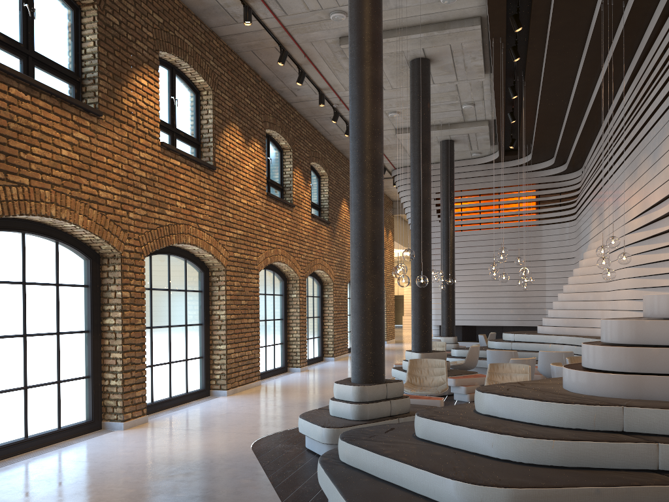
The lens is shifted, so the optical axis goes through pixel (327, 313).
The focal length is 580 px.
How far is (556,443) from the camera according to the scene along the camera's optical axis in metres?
3.48

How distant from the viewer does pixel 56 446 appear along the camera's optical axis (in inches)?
256

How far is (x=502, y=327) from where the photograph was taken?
739 inches

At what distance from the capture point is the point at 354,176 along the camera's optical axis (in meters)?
6.23

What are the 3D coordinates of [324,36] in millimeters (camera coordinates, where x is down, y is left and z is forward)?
(-4712, 58, 9801)

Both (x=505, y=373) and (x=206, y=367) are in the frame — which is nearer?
(x=505, y=373)

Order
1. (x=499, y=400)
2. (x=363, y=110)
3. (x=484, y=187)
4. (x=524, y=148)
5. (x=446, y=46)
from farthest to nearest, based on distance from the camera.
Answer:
(x=484, y=187)
(x=524, y=148)
(x=446, y=46)
(x=363, y=110)
(x=499, y=400)

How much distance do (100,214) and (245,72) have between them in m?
5.30

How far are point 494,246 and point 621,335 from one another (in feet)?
47.3

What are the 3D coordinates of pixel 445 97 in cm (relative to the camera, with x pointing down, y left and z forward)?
(-476, -259, 1270)

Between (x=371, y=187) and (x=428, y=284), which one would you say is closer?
(x=371, y=187)

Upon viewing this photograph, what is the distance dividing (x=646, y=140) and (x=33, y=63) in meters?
7.92

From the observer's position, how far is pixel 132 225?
8.23 m

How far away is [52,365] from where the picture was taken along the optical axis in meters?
6.65

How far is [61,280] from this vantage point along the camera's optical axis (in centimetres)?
678

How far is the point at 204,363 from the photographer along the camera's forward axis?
9942 millimetres

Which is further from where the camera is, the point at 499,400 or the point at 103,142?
the point at 103,142

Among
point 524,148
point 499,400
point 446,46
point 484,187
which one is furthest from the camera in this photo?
point 484,187

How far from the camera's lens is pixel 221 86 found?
9.88 meters

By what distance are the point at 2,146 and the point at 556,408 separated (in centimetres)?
543

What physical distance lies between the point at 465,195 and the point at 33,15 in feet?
46.9

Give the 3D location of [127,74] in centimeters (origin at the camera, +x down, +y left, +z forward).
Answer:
(-307, 257, 740)

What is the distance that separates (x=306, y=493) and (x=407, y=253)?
150 inches
